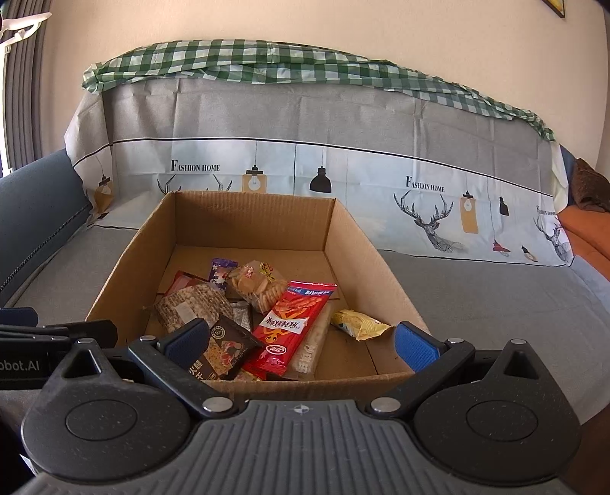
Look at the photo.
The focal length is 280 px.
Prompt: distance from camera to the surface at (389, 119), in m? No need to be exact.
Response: 0.68 metres, roughly.

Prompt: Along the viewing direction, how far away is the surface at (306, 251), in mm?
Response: 507 millimetres or so.

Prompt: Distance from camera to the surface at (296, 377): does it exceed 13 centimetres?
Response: yes

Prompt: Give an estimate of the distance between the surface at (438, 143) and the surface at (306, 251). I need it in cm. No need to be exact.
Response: Looks like 54 centimetres.

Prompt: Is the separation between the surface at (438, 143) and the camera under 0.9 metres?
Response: yes

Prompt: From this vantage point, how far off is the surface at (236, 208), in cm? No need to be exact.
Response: It's 45 centimetres away.

